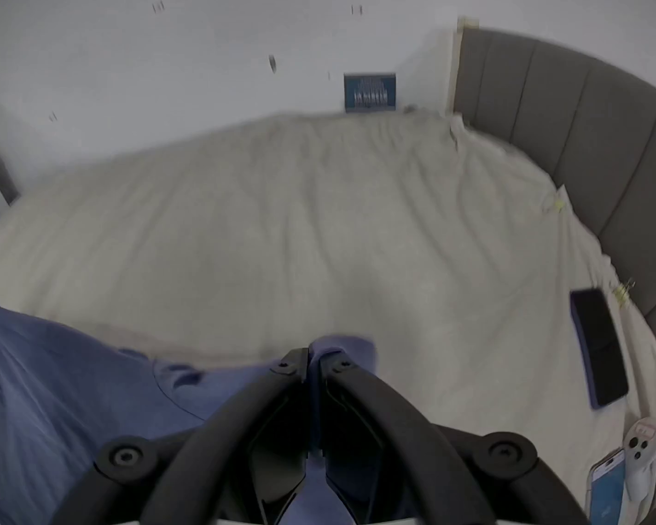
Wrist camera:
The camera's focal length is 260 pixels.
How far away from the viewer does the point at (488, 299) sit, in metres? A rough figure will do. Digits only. 0.27
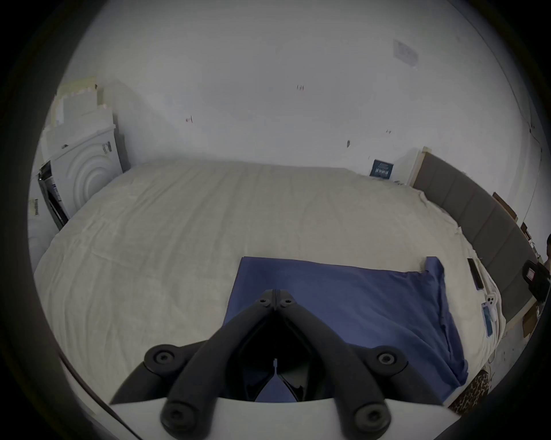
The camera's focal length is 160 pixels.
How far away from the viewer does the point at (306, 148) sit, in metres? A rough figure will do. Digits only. 0.90
